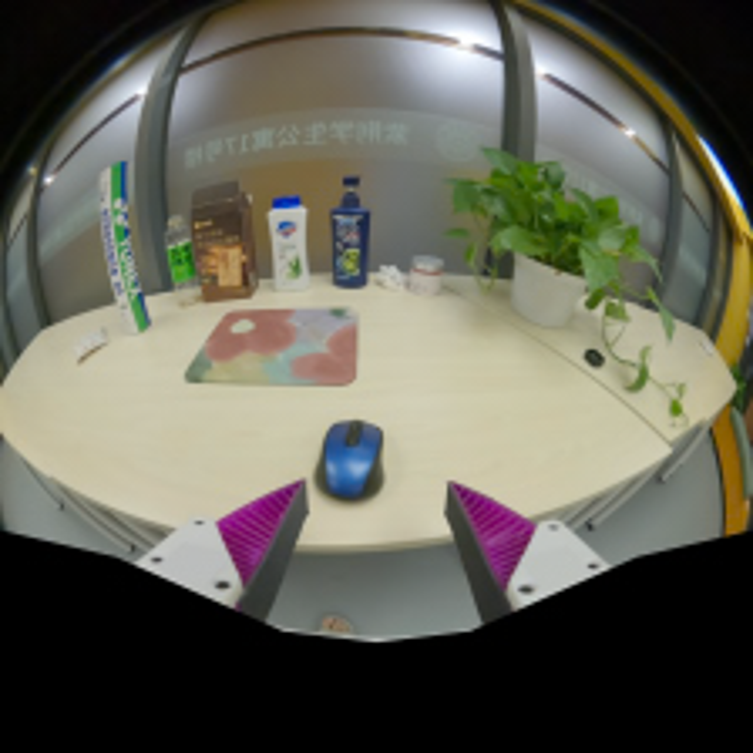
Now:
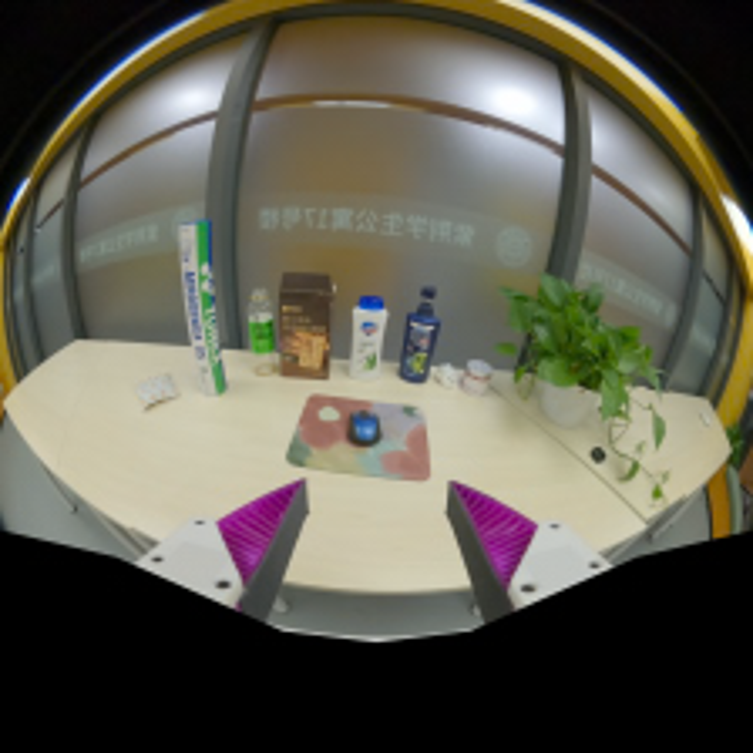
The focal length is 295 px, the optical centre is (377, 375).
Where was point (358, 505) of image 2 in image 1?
[253, 420]
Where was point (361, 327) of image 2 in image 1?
[278, 229]
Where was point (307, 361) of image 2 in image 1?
[226, 279]
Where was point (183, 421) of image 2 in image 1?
[105, 364]
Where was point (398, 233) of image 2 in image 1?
[323, 141]
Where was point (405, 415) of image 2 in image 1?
[332, 317]
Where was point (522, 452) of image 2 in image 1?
[490, 350]
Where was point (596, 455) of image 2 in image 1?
[592, 358]
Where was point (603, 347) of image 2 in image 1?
[576, 221]
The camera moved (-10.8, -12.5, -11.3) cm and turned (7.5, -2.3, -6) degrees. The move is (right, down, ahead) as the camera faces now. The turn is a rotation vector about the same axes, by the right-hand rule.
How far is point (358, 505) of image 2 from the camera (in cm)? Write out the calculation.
Same point in image 1: (253, 420)
Lens distortion: too large to triangulate
Depth: about 42.9 cm
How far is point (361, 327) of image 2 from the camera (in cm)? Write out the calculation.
Same point in image 1: (278, 229)
Lens distortion: too large to triangulate
Depth: about 65.3 cm
